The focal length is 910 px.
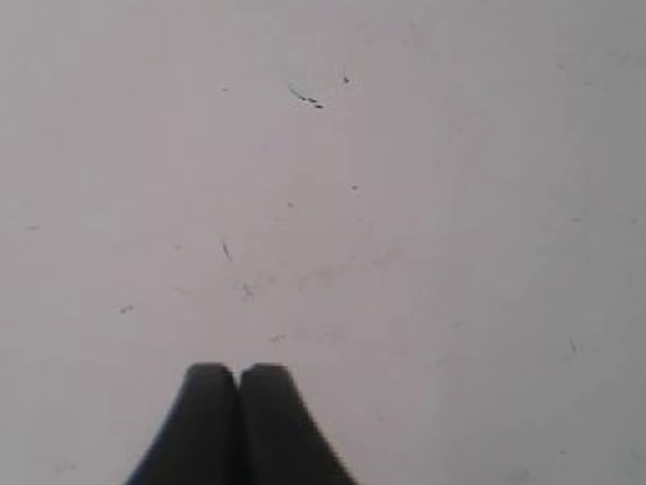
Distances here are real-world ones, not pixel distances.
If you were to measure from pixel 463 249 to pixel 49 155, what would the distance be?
5.71 inches

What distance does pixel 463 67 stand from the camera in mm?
343

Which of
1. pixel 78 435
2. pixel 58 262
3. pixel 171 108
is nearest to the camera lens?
pixel 78 435

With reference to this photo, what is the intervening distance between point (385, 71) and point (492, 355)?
0.406 feet

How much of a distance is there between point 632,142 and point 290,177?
11.5 centimetres

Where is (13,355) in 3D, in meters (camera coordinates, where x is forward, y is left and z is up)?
(0.260, 0.089, -0.033)

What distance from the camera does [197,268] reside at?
284 millimetres

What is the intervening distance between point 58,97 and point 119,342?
115mm

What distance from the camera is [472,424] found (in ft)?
0.831

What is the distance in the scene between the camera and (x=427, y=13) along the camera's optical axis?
362mm

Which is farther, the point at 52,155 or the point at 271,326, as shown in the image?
the point at 52,155

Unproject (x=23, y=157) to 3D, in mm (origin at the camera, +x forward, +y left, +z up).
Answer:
(313, 106, 30)

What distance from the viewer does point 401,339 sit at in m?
0.270

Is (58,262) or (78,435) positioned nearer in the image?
(78,435)

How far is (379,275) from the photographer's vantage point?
28.4 cm

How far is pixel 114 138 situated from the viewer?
31.9cm

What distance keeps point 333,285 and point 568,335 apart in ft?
0.223

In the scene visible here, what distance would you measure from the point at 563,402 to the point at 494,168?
0.286 feet

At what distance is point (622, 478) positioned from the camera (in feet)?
0.816

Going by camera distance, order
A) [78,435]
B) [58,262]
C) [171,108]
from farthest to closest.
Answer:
[171,108]
[58,262]
[78,435]

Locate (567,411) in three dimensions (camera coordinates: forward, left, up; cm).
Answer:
(25.6, -6.4, -4.4)

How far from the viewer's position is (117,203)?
0.985 feet

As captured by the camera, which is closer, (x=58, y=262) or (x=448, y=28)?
(x=58, y=262)
